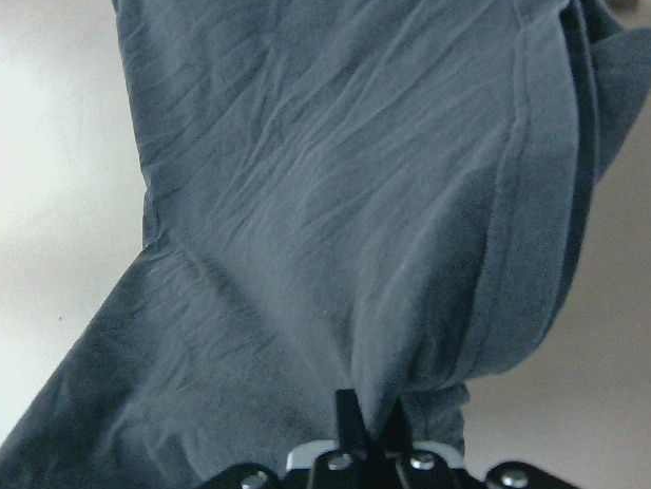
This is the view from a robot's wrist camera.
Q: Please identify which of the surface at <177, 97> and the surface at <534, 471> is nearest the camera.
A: The surface at <534, 471>.
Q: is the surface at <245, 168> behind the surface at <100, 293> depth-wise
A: No.
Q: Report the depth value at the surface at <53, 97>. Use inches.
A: 21.6in.
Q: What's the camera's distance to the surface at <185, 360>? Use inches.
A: 14.0in.
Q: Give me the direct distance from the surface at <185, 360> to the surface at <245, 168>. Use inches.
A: 5.9in.
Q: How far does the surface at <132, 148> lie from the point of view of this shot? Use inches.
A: 17.5in.
